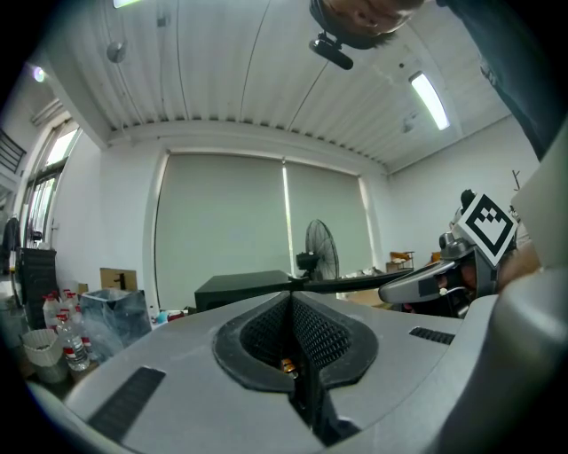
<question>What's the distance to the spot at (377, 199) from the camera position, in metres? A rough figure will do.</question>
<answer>2.5 m</answer>
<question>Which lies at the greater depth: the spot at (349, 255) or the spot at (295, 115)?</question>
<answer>The spot at (349, 255)</answer>
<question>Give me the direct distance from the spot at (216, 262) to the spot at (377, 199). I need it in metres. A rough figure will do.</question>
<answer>3.1 m</answer>
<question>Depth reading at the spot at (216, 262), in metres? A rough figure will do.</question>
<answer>1.5 m</answer>
